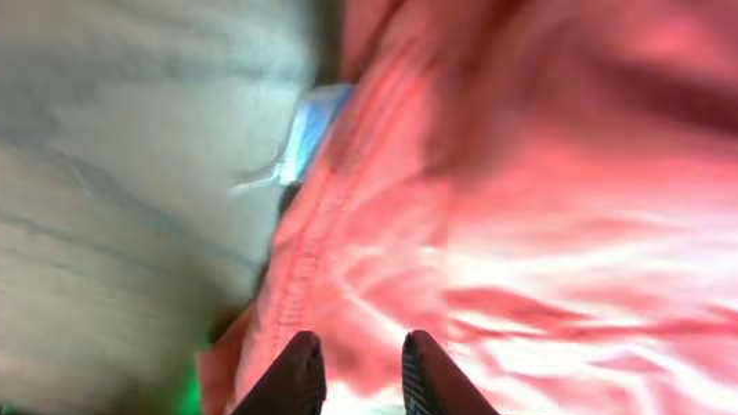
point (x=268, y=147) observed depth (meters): 0.127
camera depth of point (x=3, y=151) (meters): 0.129
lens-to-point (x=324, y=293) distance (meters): 0.144
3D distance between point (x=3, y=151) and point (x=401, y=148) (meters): 0.117
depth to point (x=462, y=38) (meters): 0.104
